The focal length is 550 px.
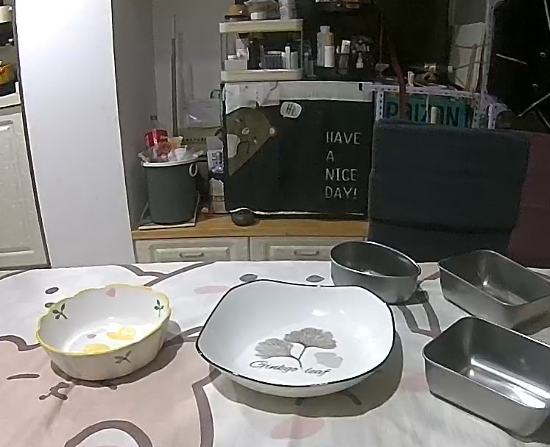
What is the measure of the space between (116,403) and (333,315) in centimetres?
25.4

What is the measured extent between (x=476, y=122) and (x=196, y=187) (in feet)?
3.982

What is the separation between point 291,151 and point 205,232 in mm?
494

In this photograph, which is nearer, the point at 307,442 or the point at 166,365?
the point at 307,442

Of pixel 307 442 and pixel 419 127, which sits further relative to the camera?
pixel 419 127

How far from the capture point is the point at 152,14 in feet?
8.062

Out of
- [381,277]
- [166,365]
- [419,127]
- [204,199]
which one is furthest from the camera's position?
[204,199]

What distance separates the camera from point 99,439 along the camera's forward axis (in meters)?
0.442

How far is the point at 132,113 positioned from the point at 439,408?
6.845 ft

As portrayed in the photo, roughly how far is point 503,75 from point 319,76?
730mm

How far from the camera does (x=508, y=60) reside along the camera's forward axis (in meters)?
1.937

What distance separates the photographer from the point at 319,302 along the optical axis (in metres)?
0.614

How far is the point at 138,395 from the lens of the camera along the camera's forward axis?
500mm

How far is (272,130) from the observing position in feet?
7.406

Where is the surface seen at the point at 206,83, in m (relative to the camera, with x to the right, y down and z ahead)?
(-0.326, -0.677, 2.567)

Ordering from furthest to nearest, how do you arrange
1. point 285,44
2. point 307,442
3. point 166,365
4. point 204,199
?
point 204,199 > point 285,44 > point 166,365 > point 307,442

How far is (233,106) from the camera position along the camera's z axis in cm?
224.5

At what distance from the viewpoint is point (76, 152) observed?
7.289 feet

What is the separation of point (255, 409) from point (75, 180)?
2.017 metres

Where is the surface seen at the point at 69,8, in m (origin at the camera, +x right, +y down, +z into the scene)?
(-0.820, -0.908, 2.008)

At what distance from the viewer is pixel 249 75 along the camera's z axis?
2195mm

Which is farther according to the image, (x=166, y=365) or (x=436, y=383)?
(x=166, y=365)

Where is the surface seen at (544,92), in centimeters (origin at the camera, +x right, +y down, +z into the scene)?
(103.0, -56.9, 195.5)
